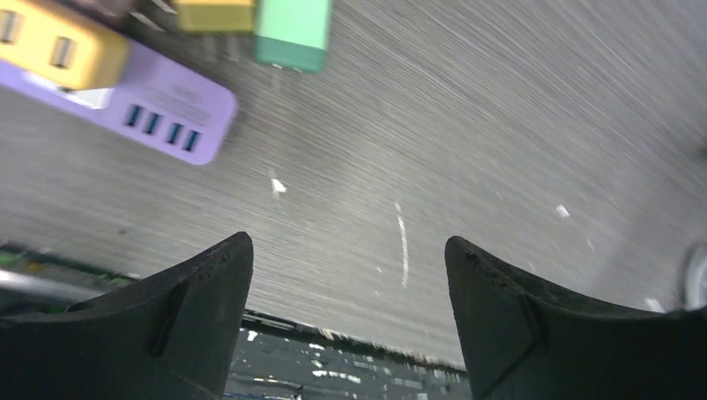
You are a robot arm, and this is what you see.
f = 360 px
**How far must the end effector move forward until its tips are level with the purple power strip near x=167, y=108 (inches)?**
About 3.4 in

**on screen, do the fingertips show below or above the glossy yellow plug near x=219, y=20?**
Below

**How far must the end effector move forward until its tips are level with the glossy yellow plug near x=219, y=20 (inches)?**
About 4.8 in

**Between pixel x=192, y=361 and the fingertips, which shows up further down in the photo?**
Pixel x=192, y=361

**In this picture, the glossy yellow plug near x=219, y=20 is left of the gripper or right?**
Left

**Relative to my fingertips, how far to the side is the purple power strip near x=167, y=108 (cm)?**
Left 10.0 cm

